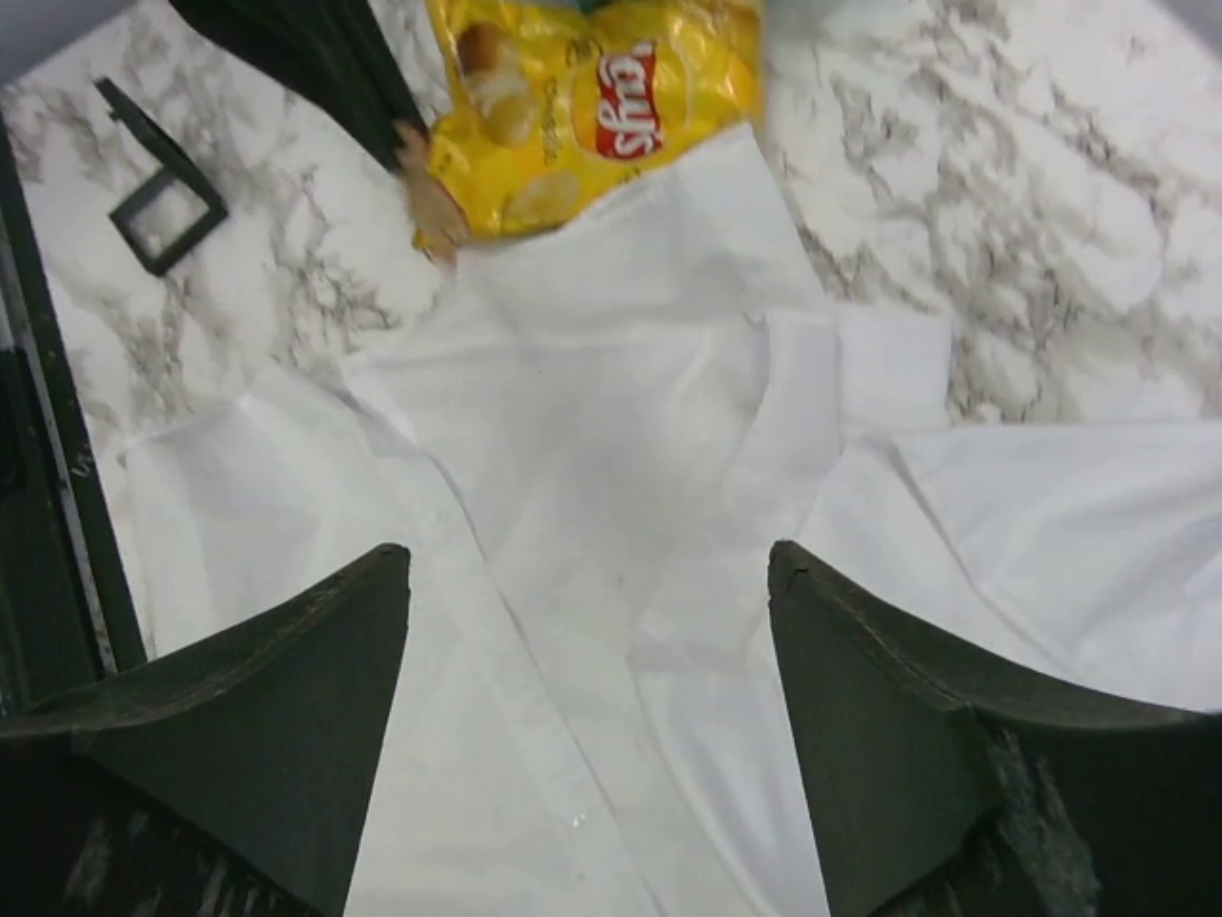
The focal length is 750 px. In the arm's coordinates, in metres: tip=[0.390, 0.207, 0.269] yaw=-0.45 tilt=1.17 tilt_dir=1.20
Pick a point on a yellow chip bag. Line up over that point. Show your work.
Yellow chip bag: at (575, 104)
Spot straight below the gripper: (691, 634)
Offset right in the picture ≈ -0.057 m
Offset up in the picture ≈ 0.315 m
Picture right, in the arm's axes = (cos(yaw), sin(yaw)) = (cos(-0.45), sin(-0.45)) = (0.900, -0.435)
Picture up, in the arm's axes = (-sin(yaw), cos(yaw)) = (0.435, 0.900)
Move = offset right * picture right + offset up * picture up = -0.057 * (0.900, -0.435) + 0.315 * (0.435, 0.900) = (0.086, 0.308) m
Goal = tip + move = (0.390, 0.207) + (0.086, 0.308) = (0.476, 0.515) m
Distance to move = sqrt(0.086^2 + 0.308^2) = 0.320 m
Lined up before moving (within 0.02 m)? 0.320 >= 0.02, so no
